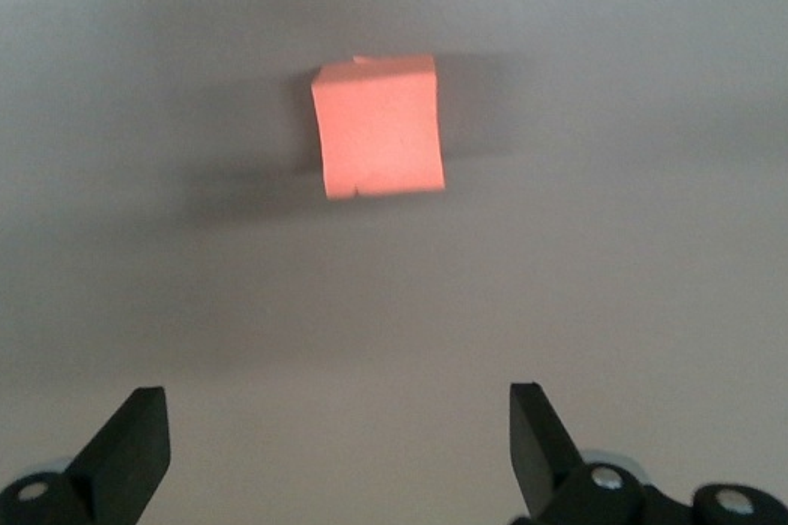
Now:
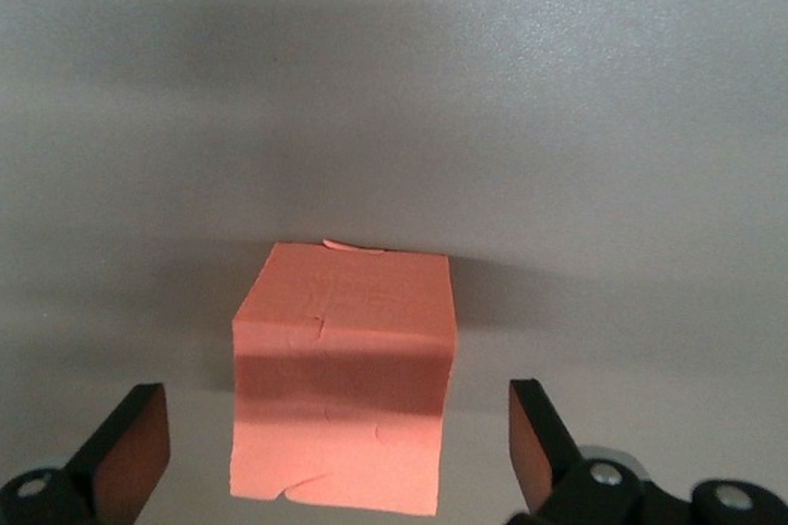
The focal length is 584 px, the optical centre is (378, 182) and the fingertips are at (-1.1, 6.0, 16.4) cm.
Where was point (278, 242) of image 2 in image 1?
[325, 64]
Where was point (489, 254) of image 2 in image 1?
[463, 48]
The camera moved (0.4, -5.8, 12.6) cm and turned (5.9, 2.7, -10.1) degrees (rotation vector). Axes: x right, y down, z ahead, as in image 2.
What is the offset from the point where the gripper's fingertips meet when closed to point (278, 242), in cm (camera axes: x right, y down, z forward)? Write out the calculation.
Same point in image 1: (325, 64)
Lens distortion: small
Without the rotation = (325, 64) rotated by (-5.9, -2.7, 10.1) degrees = (314, 115)
Shift in y = 115 - 242 = -127 px
Pixels from centre = 115 - 182 = -67 px
Depth = (focal length * move down - pixels from centre * move ahead) / shift = (584 * (-5.8) - (-67) * 12.6) / (-127) = (-3387.2 - (-844.2)) / (-127) = -2543 / (-127) = 20.0 cm
Right of the camera = (x - centre x) * depth / focal length = (278 - 378) * 20.0 / 584 = -3.4 cm
Down from the camera = (y - centre y) * depth / focal length = (242 - 182) * 20.0 / 584 = 2.1 cm
Offset = (right, down, depth) - fingertips = (-3.4, 2.1, 20.0) - (-1.1, 6.0, 16.4) = (-2.3, -3.9, 3.6) cm
Between the fingers? no
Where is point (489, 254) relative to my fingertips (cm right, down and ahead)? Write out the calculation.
Same point in image 1: (463, 48)
Lens distortion: small
Without the rotation = (463, 48) rotated by (-5.9, -2.7, 10.1) degrees = (450, 124)
Shift in y = 124 - 254 = -130 px
Pixels from centre = 124 - 182 = -58 px
Depth = (focal length * move down - pixels from centre * move ahead) / shift = (584 * (-5.8) - (-58) * 12.6) / (-130) = (-3387.2 - (-730.8)) / (-130) = -2656.4 / (-130) = 20.4 cm
Right of the camera = (x - centre x) * depth / focal length = (489 - 378) * 20.4 / 584 = 3.9 cm
Down from the camera = (y - centre y) * depth / focal length = (254 - 182) * 20.4 / 584 = 2.5 cm
Offset = (right, down, depth) - fingertips = (3.9, 2.5, 20.4) - (-1.1, 6.0, 16.4) = (5.0, -3.5, 4.0) cm
Between the fingers? no
